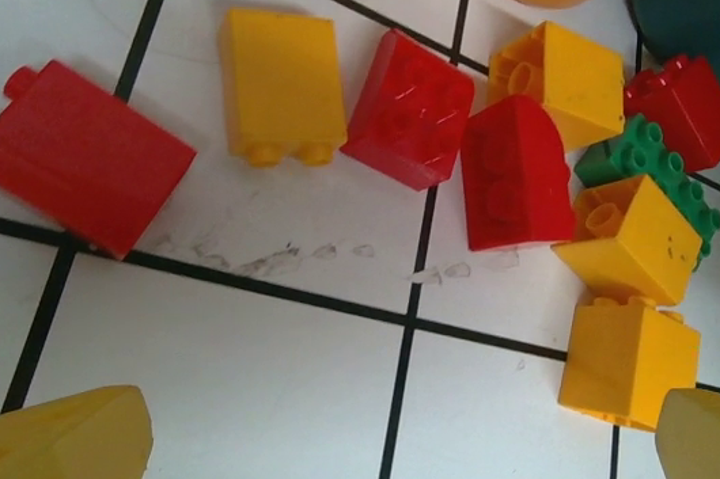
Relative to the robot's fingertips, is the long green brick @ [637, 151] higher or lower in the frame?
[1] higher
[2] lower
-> [1] higher
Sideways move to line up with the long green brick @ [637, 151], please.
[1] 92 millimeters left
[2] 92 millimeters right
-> [2] 92 millimeters right
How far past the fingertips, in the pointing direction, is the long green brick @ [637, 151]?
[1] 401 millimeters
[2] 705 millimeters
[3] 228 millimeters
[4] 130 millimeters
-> [4] 130 millimeters
